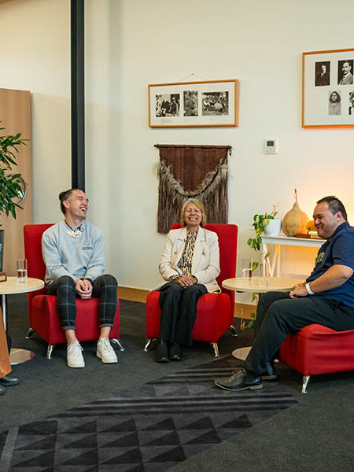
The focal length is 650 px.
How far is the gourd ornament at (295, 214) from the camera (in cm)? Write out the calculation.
Endpoints: (295, 189), (287, 236)
Physical size ≈ 38.6 cm
Apparent size = √((295 - 287)² + (236 - 189)²) = 48 px
Depth = focal length · physical size / apparent size = 650 · 38.6 / 48 = 522.7 cm
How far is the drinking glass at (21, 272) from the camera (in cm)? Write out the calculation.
Endpoints: (22, 259), (22, 283)
Physical size ≈ 16.4 cm
Apparent size = 283 - 259 = 24 px
Depth = focal length · physical size / apparent size = 650 · 16.4 / 24 = 444.2 cm
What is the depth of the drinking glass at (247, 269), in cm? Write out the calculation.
Endpoints: (248, 259), (248, 277)
Physical size ≈ 12.9 cm
Apparent size = 277 - 259 = 18 px
Depth = focal length · physical size / apparent size = 650 · 12.9 / 18 = 465.8 cm
